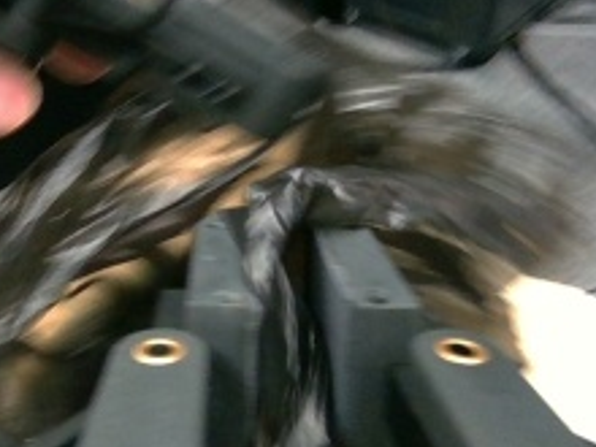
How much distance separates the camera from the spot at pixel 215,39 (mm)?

Approx. 135 mm.

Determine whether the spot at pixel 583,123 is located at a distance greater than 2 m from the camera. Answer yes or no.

No.

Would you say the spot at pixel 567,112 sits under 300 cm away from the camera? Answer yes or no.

Yes.

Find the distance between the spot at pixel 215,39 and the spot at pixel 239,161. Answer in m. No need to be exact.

Approx. 0.03 m.

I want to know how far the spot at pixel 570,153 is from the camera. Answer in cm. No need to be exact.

Approx. 159 cm.

